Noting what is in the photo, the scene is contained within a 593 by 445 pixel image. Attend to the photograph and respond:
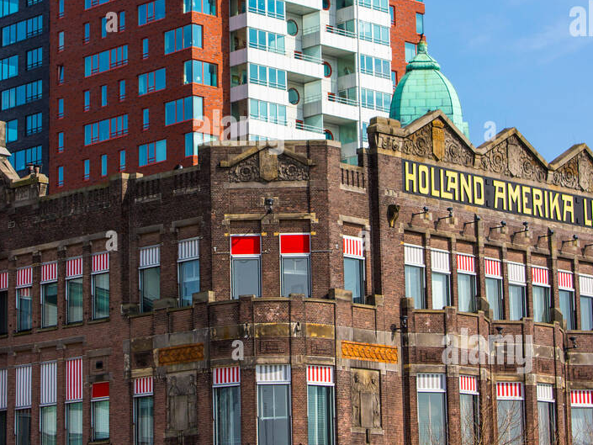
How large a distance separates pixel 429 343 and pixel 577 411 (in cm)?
1021

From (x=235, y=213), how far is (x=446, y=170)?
448 inches

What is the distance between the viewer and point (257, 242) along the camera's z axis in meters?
71.8

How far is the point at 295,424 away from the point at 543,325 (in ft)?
52.5

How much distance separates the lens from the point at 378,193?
7448 centimetres

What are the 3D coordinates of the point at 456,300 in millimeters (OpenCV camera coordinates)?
(7369, 3604, 77073)

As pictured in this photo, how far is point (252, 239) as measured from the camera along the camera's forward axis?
236 ft

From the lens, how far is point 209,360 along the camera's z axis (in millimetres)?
70376

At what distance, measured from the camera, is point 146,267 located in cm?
7441

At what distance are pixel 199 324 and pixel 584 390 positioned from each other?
20717mm

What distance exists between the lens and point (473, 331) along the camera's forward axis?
75.9m

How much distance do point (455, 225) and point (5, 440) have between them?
77.2 ft

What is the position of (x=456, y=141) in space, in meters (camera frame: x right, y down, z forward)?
(7.53, -3.81, 78.48)

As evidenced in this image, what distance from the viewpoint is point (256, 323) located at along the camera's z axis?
69.8 meters

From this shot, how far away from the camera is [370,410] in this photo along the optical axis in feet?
234

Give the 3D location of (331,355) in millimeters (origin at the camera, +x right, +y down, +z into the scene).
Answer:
(1488, 5610, 70424)

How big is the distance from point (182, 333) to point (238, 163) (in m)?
7.76

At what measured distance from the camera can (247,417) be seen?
68938mm
